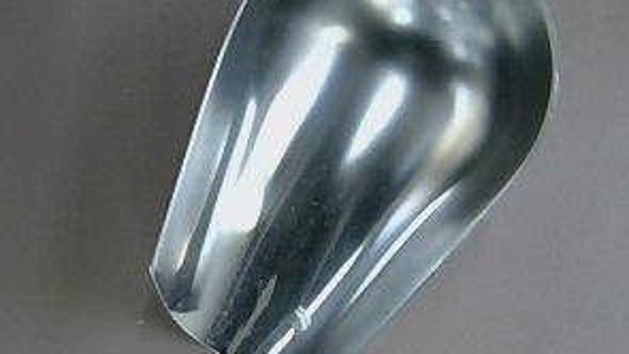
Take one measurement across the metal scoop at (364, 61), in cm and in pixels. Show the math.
Real span ~ 9.7 cm
Opposite edges: (237, 11), (538, 131)
Apparent span = sqrt((538 - 237)**2 + (131 - 11)**2) = 324 px
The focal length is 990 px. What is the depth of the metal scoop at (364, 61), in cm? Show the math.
Depth = focal length * real span / apparent span = 990 * 9.7 / 324 = 29.6 cm
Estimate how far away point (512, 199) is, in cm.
32.7
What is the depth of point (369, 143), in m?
0.308
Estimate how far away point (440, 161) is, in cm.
30.6
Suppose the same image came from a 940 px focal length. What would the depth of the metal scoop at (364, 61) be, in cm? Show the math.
Depth = focal length * real span / apparent span = 940 * 9.7 / 324 = 28.1 cm
